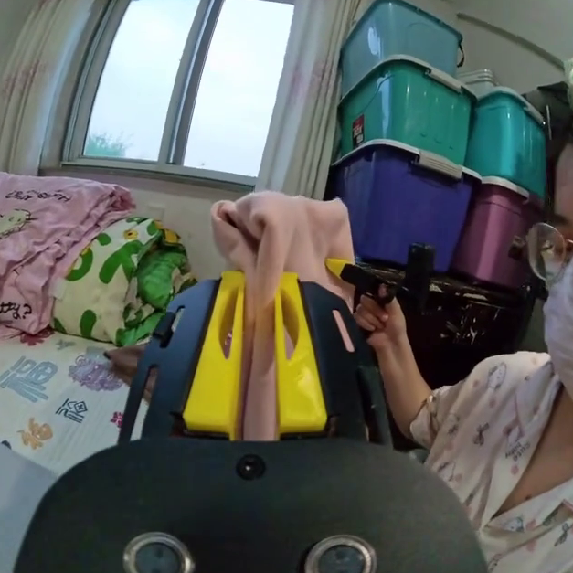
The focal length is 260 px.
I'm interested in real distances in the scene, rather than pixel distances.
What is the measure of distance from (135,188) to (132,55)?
1.38 metres

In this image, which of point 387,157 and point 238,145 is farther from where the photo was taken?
point 238,145

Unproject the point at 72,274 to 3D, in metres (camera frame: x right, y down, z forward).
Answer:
(-0.909, -0.035, 0.857)

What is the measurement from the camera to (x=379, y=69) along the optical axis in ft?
3.00

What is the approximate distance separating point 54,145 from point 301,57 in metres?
2.21

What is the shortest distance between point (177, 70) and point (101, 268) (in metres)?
1.81

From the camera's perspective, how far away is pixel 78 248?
926 millimetres

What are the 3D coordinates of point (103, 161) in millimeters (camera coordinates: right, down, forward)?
(-1509, -1033, 1627)

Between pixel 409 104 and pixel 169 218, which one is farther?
pixel 169 218

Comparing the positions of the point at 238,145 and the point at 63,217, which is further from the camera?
the point at 238,145

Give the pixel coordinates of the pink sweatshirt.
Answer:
[281,229]

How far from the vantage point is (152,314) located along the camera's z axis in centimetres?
118.9

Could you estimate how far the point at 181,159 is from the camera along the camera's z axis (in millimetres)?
1792

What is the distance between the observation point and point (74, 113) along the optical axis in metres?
1.47

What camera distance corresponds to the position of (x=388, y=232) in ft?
3.32

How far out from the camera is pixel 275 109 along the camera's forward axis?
4.563 ft

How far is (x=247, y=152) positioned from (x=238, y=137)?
145 millimetres

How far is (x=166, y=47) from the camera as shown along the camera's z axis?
4.764ft

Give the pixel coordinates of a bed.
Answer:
(13, 385)
